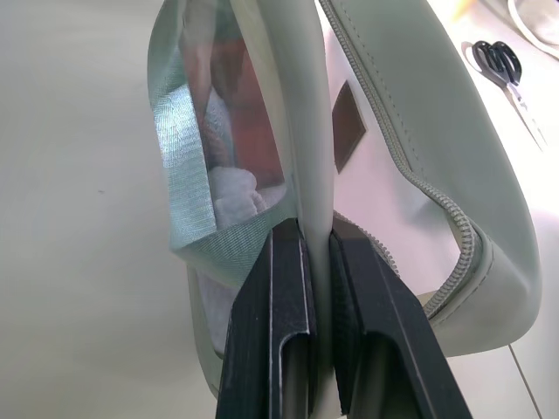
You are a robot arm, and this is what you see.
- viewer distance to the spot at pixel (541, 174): 35 centimetres
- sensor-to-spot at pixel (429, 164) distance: 11 centimetres
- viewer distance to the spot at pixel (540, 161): 36 centimetres
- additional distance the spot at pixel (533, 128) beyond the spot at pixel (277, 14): 30 centimetres
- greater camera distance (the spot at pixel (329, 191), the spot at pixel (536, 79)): the spot at pixel (536, 79)
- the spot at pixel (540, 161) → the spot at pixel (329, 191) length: 39 centimetres
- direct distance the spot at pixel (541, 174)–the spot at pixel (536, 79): 16 centimetres
